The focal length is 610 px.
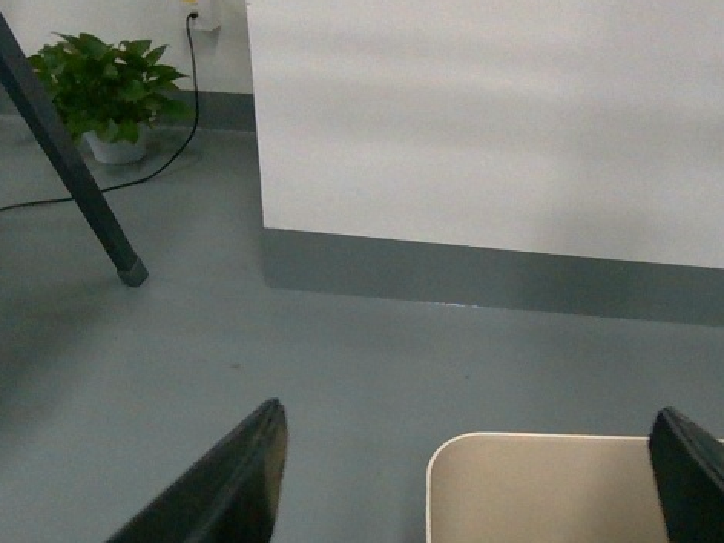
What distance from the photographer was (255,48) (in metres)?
0.939

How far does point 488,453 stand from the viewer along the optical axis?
0.539 metres

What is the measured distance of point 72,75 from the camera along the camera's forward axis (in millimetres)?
1556

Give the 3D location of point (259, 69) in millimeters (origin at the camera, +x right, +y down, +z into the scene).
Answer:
(-152, -303, 955)

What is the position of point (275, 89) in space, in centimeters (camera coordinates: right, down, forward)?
(-13.1, -27.8, 96.9)

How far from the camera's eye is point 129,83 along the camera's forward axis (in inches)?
62.43

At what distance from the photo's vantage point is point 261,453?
0.276 ft

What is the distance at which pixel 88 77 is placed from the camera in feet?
5.125

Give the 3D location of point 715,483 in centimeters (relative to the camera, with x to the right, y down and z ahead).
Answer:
(4.7, 2.8, 7.6)

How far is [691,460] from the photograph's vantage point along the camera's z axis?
3.20 inches

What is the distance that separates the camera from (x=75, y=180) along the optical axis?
0.965 m

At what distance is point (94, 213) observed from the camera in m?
1.020
